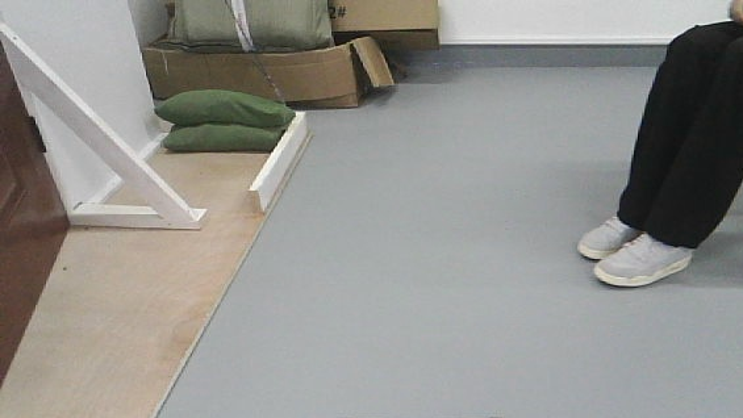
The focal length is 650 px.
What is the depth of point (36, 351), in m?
1.508
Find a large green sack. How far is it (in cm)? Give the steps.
Position in the image: (282, 25)
Opposite edges: (172, 25), (330, 25)
Size in the image = 330 - 172 = 158 px
Real size ≈ 62.0 cm
Depth = focal length * real size / size in the image = 650 * 62.0 / 158 = 255.1 cm
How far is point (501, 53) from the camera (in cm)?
316.1
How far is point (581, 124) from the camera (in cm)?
259.4
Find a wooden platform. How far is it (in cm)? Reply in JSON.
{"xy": [129, 299], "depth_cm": 167.0}
